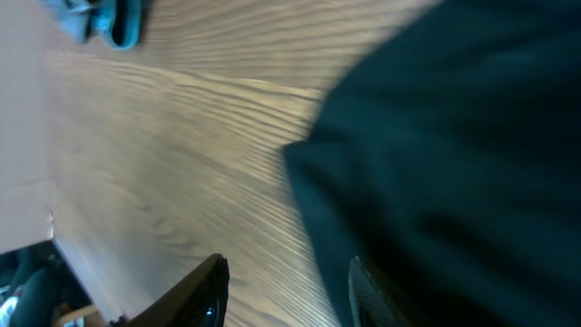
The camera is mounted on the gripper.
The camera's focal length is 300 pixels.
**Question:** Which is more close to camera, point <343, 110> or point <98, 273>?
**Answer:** Point <343, 110>

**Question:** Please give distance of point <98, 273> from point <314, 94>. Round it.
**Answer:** 0.49 m

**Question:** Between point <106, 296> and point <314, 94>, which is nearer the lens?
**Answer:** Point <314, 94>

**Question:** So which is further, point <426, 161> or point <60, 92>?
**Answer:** Point <60, 92>

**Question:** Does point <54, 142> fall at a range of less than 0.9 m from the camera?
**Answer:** Yes

